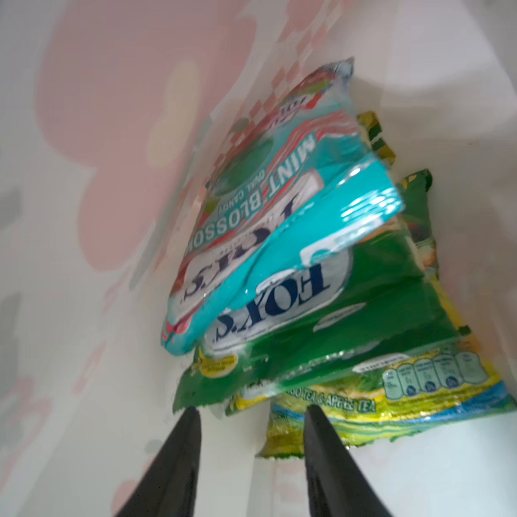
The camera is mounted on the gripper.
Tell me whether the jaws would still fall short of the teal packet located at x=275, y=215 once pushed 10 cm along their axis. No.
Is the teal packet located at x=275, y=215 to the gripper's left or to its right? right
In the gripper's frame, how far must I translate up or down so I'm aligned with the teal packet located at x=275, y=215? 5.0 cm up.
